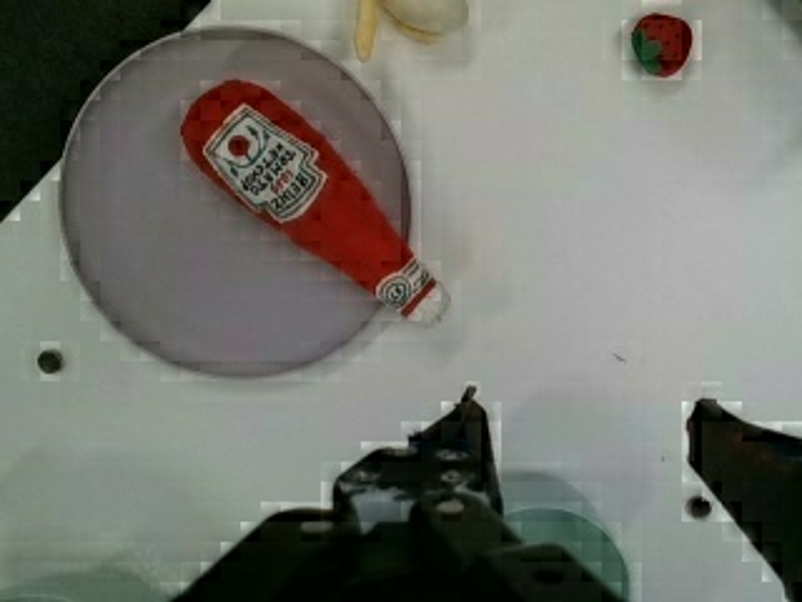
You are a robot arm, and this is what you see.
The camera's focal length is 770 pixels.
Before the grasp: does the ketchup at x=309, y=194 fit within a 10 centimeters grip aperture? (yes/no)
yes
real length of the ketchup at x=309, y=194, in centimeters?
20.1 centimeters
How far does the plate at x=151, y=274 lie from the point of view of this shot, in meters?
0.522 meters
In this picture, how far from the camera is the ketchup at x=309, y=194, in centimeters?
49.9 centimeters
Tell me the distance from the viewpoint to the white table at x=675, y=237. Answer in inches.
21.9 inches
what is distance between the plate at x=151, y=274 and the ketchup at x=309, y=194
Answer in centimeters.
12.3 centimeters
